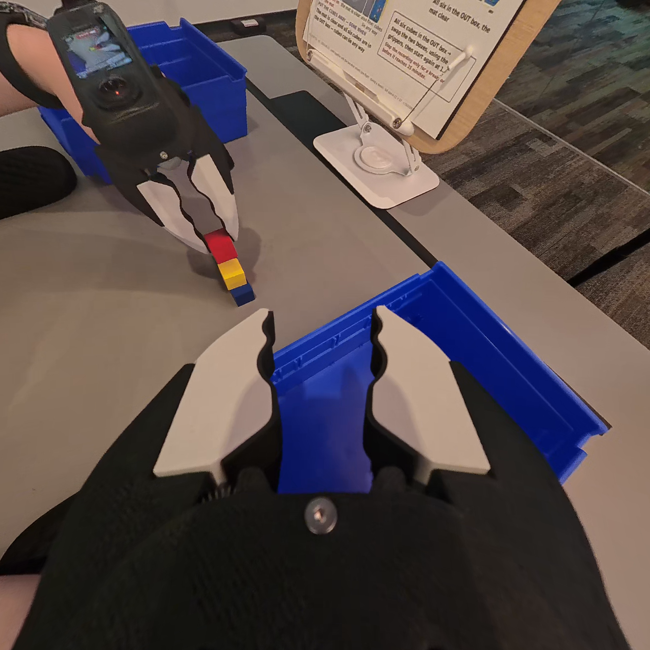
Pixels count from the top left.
Query: Give the range difference of the point at [49, 228] relative to the point at [393, 335]. (Unit: cm) Return JSON.
Result: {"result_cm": 28.9}
Query: depth check: the point at [557, 268] vs the point at [26, 297], which is farther
Return JSON.
Result: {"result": "point at [557, 268]"}
Query: Could you check which is nearer to the camera, the point at [74, 391] or the point at [96, 207]? Return JSON.
Result: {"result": "point at [74, 391]"}
Query: Estimate the camera's range to the point at [296, 519]. (Unit: cm) Return JSON.
Result: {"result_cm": 5.0}
Query: How far is the point at [26, 297] away from the point at [557, 268] (cm)? Return JSON.
Result: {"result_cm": 196.2}
Query: In the actual world, the point at [393, 335] is how far from the point at [74, 391] (cm)? Return JSON.
Result: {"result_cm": 37.2}
Query: Between the point at [96, 207] and the point at [49, 228], how far is it (cm)? Return JSON.
Result: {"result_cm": 6.7}
